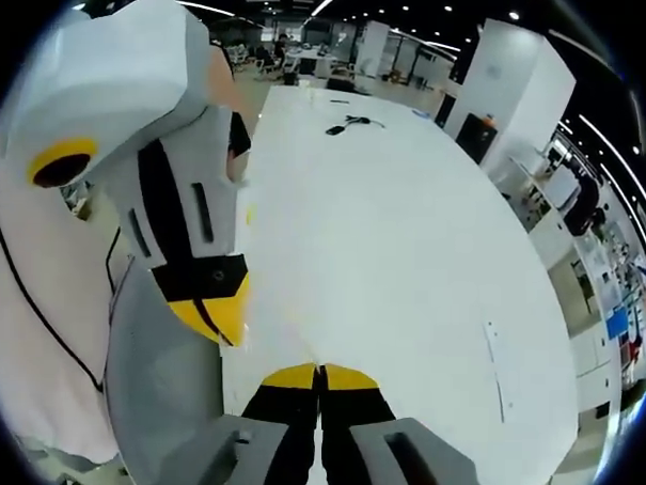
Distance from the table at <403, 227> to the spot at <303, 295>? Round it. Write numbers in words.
thirty-two centimetres
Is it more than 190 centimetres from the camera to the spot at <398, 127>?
no
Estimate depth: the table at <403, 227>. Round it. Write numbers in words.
fifty-six centimetres
